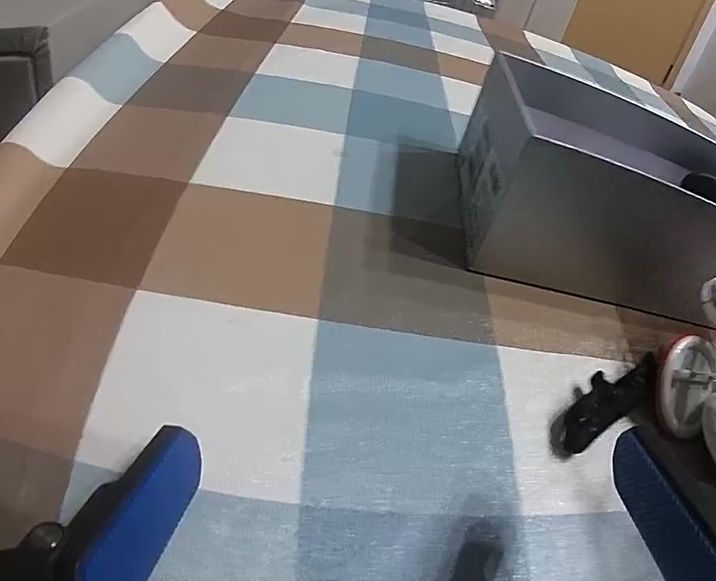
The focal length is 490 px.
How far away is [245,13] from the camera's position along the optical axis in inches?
14.38

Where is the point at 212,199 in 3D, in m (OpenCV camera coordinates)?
(-0.060, -0.037, 0.193)

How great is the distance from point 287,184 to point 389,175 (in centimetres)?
5.1

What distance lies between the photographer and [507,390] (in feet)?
0.509

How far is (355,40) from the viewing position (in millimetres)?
359

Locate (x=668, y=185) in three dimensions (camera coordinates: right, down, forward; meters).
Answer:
(0.113, -0.039, 0.150)

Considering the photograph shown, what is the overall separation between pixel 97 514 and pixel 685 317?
24.1 cm

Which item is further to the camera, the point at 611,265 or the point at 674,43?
the point at 674,43

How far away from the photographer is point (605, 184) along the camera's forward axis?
0.154 m

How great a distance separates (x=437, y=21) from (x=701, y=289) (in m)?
0.407

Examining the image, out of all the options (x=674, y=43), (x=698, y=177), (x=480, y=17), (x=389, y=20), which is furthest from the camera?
(x=674, y=43)

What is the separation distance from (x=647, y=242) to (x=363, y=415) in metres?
0.130

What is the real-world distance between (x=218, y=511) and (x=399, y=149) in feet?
0.646

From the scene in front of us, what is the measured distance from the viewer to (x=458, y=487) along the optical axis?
0.421ft

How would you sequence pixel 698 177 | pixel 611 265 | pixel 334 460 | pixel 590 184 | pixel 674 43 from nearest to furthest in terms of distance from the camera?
pixel 334 460 < pixel 590 184 < pixel 611 265 < pixel 698 177 < pixel 674 43

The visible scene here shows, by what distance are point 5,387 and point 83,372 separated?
0.028m

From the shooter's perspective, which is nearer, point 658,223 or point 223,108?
point 658,223

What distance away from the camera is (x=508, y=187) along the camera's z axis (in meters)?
0.162

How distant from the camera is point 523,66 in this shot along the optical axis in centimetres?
21.5

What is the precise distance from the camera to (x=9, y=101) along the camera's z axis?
0.222 m

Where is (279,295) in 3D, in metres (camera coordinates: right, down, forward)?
(-0.027, 0.002, 0.165)

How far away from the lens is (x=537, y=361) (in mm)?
166

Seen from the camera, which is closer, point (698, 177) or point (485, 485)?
point (485, 485)
